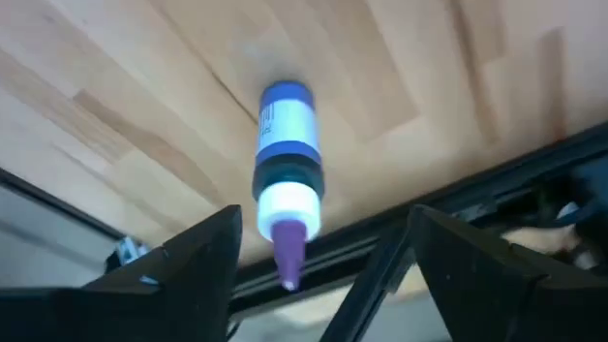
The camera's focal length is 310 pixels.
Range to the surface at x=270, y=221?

That's 0.123 m.

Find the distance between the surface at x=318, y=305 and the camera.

Its depth is about 0.364 m.

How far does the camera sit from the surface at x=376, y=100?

0.199 m.

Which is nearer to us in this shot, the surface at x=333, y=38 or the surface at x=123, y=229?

Closer: the surface at x=333, y=38

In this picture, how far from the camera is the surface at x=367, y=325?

Looks like 0.226 m.

